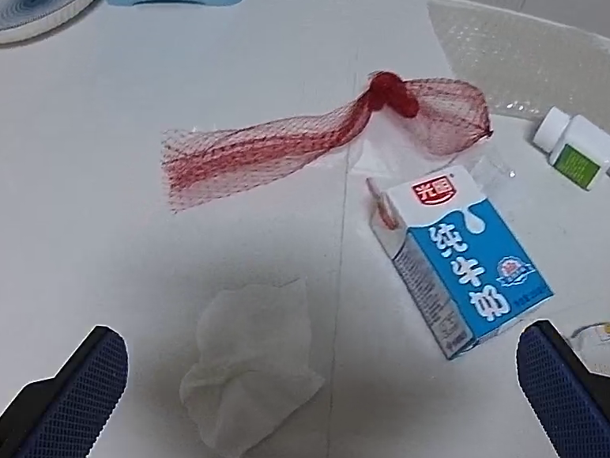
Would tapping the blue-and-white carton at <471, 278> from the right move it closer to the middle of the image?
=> Yes.
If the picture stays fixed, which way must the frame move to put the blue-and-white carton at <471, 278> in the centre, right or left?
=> Right.
